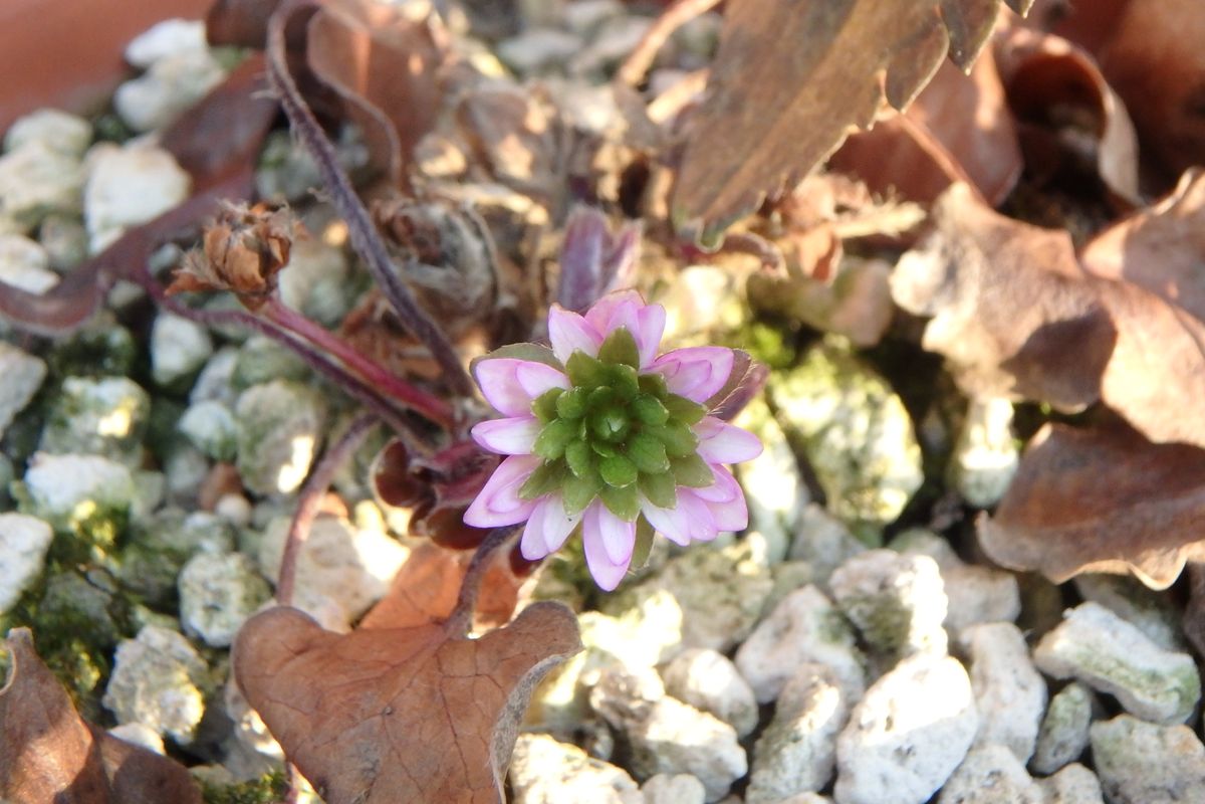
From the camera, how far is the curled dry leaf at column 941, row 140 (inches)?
5.1 in
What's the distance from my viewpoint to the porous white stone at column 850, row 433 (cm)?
12.0 cm
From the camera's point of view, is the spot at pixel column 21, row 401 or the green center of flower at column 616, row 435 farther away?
the spot at pixel column 21, row 401
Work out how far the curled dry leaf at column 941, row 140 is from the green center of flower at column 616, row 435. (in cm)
4.7 cm
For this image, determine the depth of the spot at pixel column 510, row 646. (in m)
0.101 m
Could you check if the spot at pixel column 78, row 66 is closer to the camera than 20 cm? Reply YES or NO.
YES
